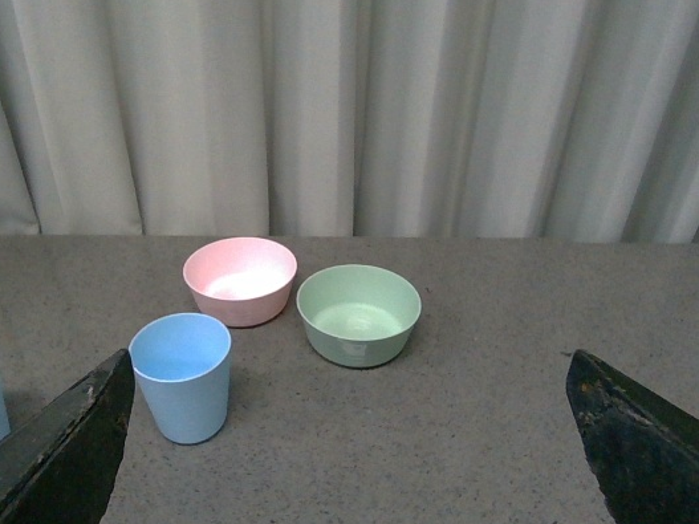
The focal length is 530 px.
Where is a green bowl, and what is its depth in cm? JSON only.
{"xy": [358, 311], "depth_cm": 55.4}
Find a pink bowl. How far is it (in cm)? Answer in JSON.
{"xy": [238, 277], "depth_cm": 60.7}
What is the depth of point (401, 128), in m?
0.661
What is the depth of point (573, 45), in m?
0.576
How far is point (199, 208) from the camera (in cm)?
69.8
